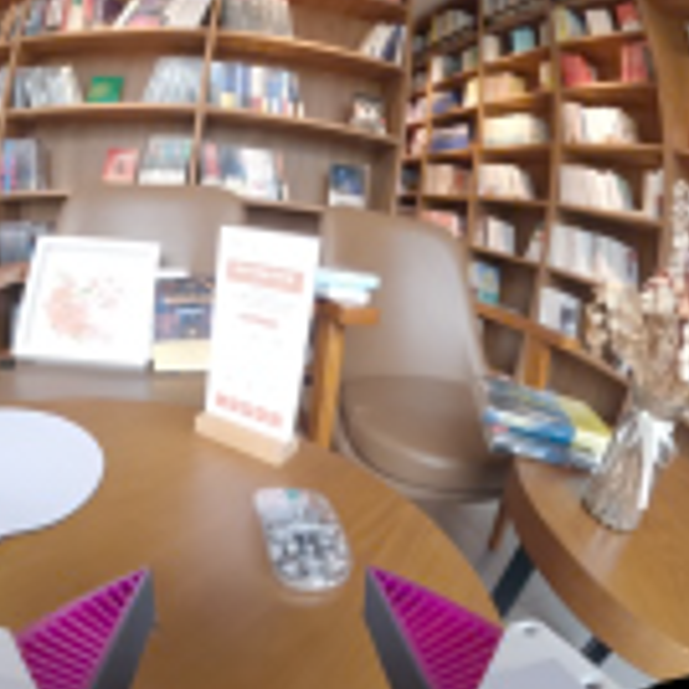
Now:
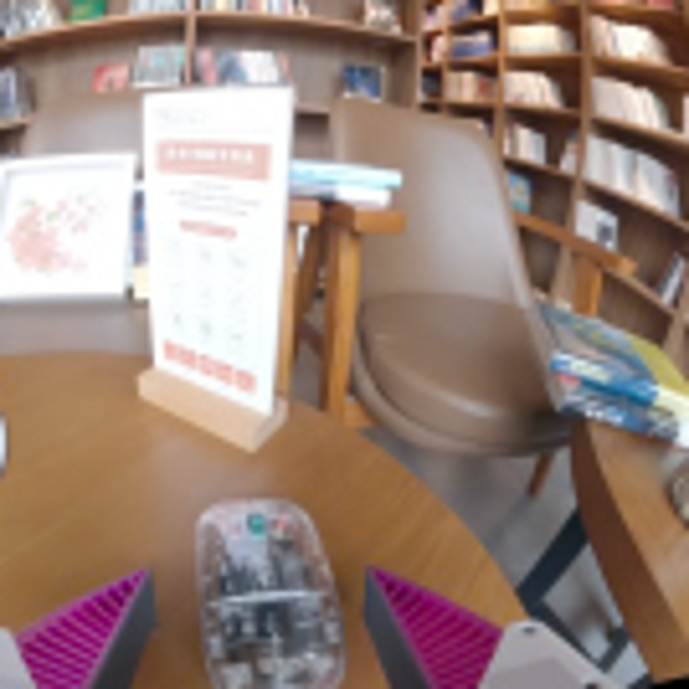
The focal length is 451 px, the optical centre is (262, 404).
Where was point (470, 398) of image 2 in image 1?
[430, 454]
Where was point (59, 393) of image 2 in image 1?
[132, 426]
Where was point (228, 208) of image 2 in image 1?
[274, 308]
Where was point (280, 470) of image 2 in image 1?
[297, 481]
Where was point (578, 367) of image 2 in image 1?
[506, 418]
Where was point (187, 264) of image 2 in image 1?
[241, 341]
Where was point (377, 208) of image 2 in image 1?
[359, 305]
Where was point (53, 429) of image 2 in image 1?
[135, 447]
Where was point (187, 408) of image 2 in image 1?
[231, 439]
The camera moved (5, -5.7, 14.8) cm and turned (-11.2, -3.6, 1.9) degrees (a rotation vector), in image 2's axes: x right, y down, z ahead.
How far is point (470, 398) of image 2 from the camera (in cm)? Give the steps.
In image 1: (430, 454)
Lens distortion: too large to triangulate
Depth ≈ 54.9 cm
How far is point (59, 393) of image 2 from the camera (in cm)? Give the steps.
In image 1: (132, 426)
Lens distortion: too large to triangulate
Depth ≈ 33.6 cm
